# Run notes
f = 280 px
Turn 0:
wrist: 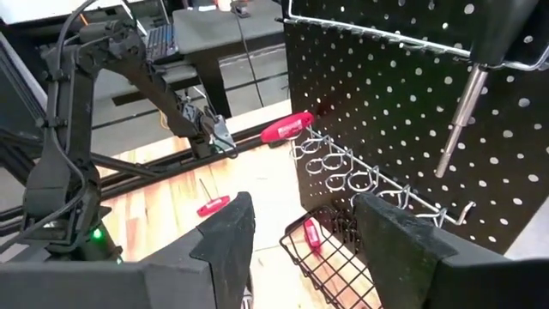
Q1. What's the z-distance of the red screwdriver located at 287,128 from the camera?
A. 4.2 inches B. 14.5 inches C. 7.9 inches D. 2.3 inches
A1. B.

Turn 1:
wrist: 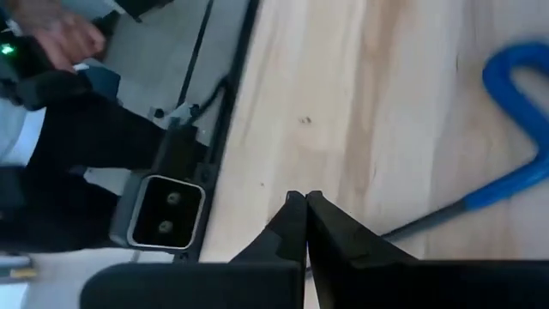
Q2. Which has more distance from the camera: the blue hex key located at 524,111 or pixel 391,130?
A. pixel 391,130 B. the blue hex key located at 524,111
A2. A.

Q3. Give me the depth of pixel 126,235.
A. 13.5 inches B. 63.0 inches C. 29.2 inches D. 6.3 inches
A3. D.

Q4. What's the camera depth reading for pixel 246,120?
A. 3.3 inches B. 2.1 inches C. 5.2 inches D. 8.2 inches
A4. D.

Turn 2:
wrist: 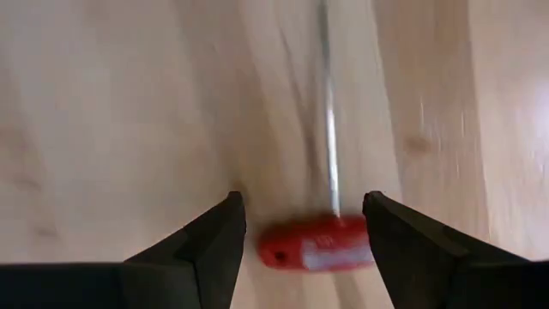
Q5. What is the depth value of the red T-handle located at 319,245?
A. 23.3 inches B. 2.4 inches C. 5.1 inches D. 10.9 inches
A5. C.

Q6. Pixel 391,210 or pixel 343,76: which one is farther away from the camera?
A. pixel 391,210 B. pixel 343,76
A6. B.

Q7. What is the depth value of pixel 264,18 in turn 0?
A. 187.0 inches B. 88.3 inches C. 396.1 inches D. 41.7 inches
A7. D.

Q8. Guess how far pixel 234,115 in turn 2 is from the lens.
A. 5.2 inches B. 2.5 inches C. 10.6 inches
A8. A.

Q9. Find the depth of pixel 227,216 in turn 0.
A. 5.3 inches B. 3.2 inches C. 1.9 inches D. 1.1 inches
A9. B.

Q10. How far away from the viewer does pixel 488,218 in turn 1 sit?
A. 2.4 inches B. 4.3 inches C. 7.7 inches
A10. B.

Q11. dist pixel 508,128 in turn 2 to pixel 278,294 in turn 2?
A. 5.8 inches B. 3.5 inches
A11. A.

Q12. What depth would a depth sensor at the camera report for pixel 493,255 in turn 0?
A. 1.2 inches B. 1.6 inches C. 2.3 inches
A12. C.

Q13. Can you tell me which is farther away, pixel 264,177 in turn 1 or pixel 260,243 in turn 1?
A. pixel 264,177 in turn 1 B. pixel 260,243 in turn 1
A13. A.

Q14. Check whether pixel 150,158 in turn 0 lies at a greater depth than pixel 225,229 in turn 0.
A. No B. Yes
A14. B.

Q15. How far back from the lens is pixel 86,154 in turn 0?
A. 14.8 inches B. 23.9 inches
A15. A.

